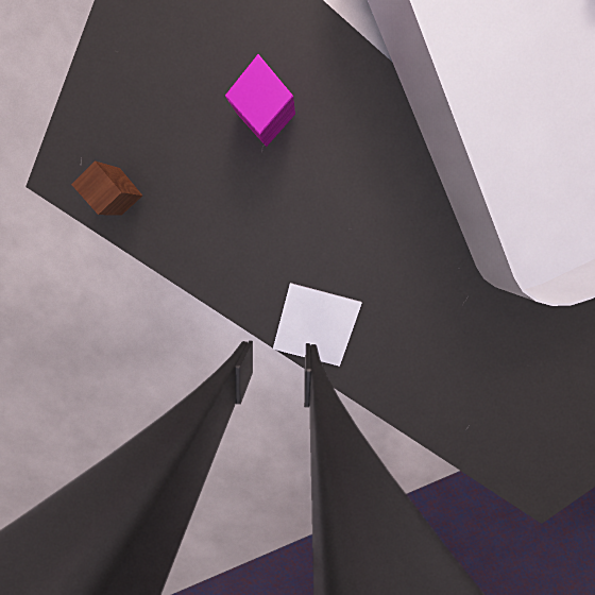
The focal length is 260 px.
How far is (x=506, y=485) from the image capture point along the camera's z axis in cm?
28.5

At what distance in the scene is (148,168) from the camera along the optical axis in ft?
0.686

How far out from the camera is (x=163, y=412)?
277mm

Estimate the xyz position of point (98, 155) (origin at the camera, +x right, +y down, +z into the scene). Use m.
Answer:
(-0.157, -0.112, 0.208)

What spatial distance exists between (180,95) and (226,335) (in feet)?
0.637

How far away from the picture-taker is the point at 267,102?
16.7 cm

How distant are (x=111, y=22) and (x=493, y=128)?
0.280 m

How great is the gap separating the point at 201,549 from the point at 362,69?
531 millimetres

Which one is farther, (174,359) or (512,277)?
(174,359)

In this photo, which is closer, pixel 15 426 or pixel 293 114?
pixel 293 114

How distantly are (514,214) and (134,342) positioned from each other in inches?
13.74

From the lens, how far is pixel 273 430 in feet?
0.914

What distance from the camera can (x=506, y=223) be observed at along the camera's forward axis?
8.19 inches

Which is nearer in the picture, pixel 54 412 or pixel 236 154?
pixel 236 154

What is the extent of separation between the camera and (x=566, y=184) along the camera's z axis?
199 mm

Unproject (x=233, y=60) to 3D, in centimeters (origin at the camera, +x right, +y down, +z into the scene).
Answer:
(-4.6, -16.9, 18.7)

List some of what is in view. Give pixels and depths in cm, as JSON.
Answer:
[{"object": "tile", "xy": [316, 323], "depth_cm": 23.8}, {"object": "block", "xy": [261, 101], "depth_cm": 16.7}, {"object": "cube", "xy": [106, 189], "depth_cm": 19.0}]

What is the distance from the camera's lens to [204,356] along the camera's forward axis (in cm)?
25.7
